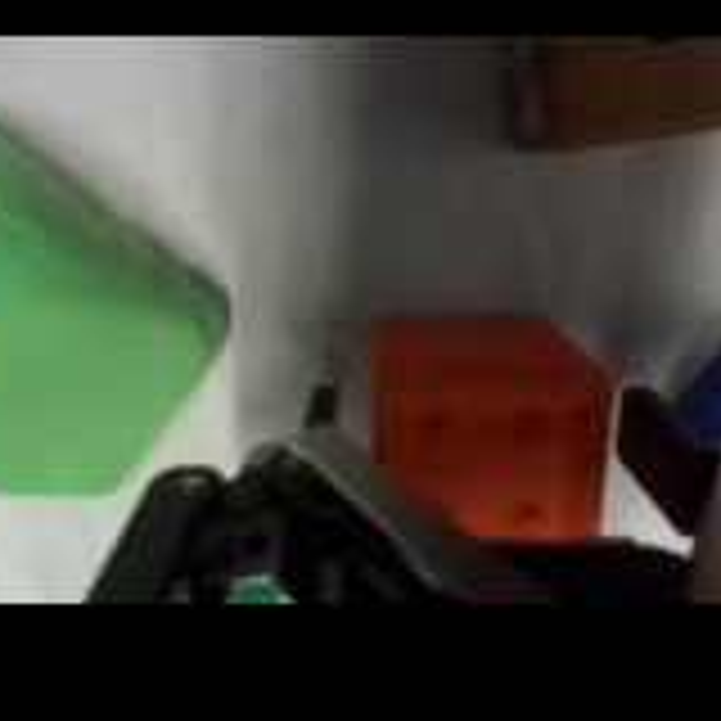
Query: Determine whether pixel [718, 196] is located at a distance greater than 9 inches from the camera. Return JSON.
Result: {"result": false}
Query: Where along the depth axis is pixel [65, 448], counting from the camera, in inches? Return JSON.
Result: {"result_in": 6.1}
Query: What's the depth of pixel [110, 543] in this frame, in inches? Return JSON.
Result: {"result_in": 7.8}
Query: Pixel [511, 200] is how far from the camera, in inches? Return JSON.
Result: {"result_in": 6.2}
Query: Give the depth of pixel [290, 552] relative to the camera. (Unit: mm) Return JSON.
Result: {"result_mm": 109}
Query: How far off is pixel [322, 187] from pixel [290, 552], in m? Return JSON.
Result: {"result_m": 0.101}
